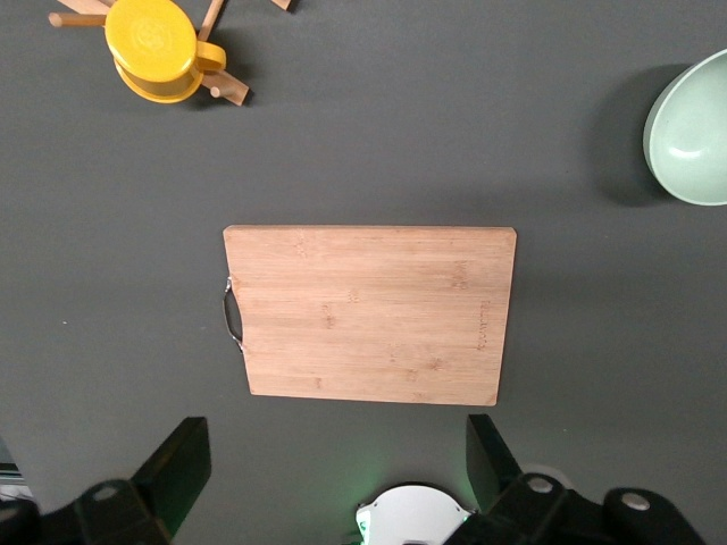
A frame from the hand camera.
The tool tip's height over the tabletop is 36 cm.
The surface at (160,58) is 11 cm above the tabletop.
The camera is 48 cm above the tabletop.
